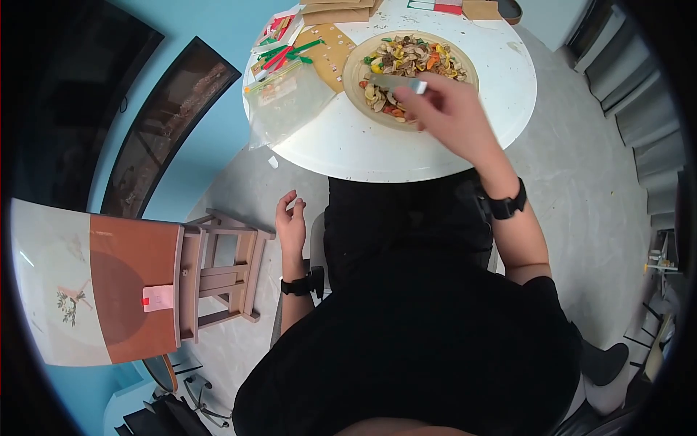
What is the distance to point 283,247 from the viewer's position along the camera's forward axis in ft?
1.453

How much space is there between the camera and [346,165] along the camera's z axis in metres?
0.449

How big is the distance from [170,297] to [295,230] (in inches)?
25.76

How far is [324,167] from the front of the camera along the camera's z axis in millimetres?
458

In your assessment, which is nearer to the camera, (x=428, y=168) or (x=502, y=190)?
(x=502, y=190)

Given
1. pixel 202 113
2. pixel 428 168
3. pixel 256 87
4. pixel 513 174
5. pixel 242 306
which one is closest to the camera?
pixel 513 174

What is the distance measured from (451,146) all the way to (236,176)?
4.351ft

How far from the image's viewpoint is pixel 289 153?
47.7 centimetres

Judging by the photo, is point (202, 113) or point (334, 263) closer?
point (334, 263)

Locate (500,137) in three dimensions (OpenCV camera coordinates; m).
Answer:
(0.319, -0.181, 0.381)

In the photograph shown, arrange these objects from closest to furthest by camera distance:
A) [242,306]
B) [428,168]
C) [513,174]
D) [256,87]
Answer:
[513,174], [428,168], [256,87], [242,306]

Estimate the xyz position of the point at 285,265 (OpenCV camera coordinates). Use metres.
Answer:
(-0.139, 0.093, 0.440)

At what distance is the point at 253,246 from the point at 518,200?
3.729 ft

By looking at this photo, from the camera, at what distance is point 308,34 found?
49.8 centimetres

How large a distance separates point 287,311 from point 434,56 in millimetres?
603

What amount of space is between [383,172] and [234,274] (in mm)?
937

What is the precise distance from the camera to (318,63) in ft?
1.577

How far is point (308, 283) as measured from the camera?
0.461 metres

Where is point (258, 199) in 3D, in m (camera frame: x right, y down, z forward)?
(-0.544, -0.120, 1.205)

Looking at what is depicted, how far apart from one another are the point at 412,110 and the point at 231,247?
5.078 ft

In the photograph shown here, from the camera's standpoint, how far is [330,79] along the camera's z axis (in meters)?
0.467

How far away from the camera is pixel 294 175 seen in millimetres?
1150

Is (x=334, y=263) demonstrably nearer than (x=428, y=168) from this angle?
No
